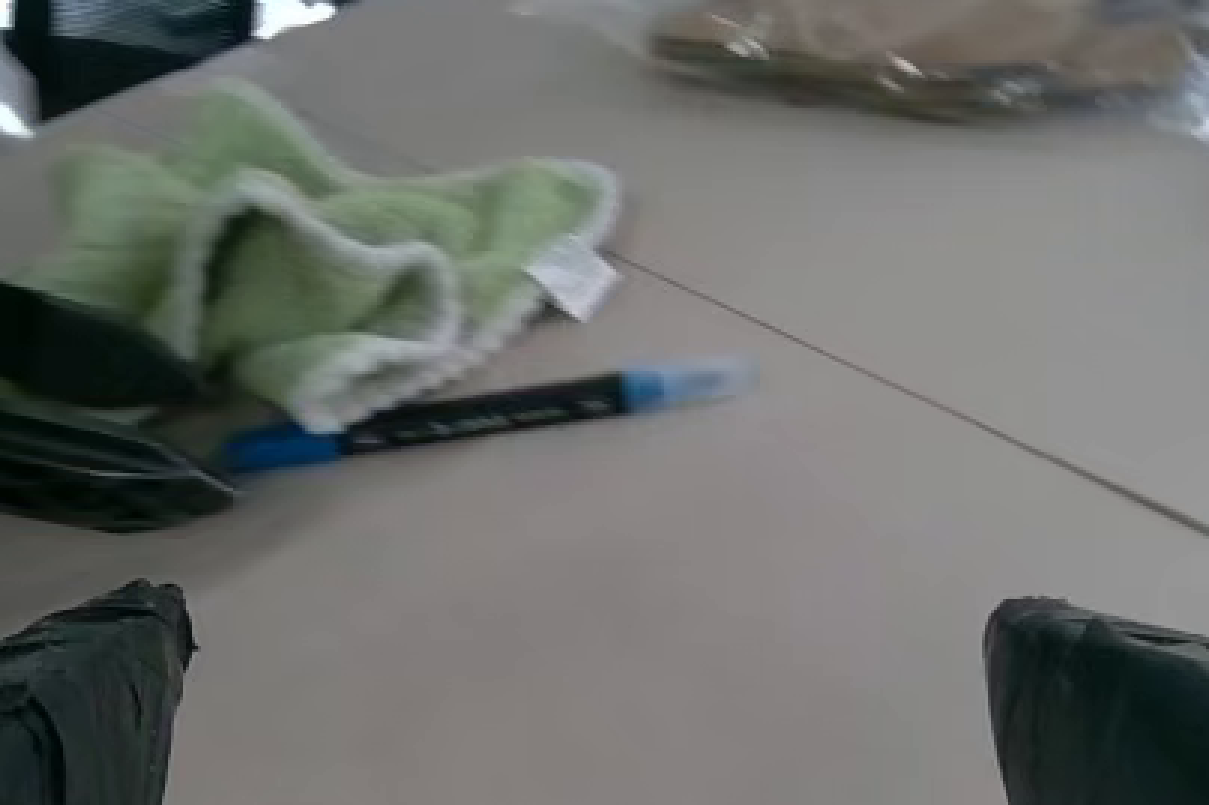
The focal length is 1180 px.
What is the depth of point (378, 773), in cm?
24.1
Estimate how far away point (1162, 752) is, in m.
0.073
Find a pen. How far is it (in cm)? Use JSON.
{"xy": [635, 390], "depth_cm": 31.7}
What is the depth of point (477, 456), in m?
0.317
